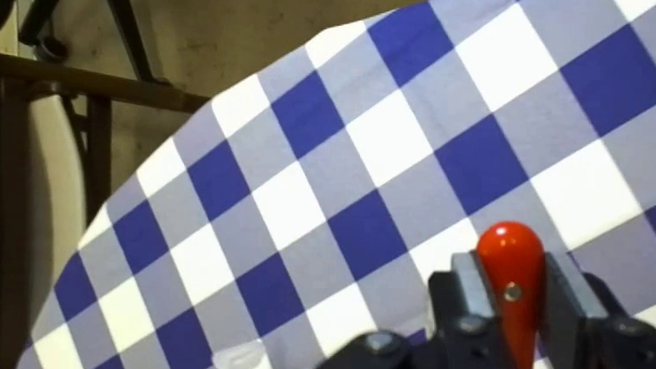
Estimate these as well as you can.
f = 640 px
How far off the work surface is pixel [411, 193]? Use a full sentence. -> Pixel [411, 193] is 0.000 meters above the work surface.
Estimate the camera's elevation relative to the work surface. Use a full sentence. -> The lens's height over the work surface is 0.347 meters.
